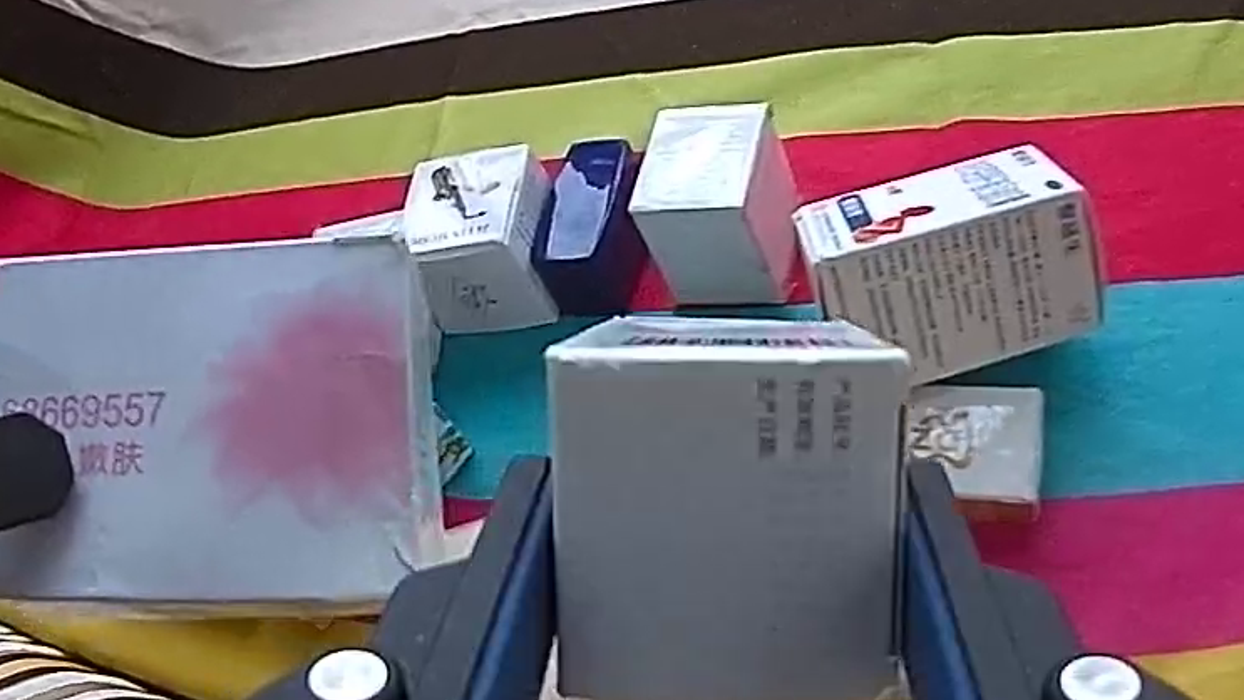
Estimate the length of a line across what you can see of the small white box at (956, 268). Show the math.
Physical span ≈ 6.7 cm
Edges: (823, 307), (1093, 229)
Span in the image = √((1093 - 823)² + (307 - 229)²) = 281 px
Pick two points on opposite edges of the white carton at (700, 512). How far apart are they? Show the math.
Physical span ≈ 3.6 cm
Edges: (555, 508), (896, 519)
Span in the image = √((896 - 555)² + (519 - 508)²) = 341 px
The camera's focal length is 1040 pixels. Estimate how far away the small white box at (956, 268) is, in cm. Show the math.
Distance from the camera = focal length · physical span / span in the image = 1040 · 6.7 / 281 = 24.8 cm
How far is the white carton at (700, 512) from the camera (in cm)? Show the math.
Distance from the camera = focal length · physical span / span in the image = 1040 · 3.6 / 341 = 11.0 cm
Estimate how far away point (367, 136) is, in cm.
40.5
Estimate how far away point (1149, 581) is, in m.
0.217
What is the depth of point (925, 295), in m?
0.238
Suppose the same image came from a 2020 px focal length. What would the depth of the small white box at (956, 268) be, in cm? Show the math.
Distance from the camera = focal length · physical span / span in the image = 2020 · 6.7 / 281 = 48.2 cm
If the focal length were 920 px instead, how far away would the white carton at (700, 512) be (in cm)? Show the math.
Distance from the camera = focal length · physical span / span in the image = 920 · 3.6 / 341 = 9.7 cm
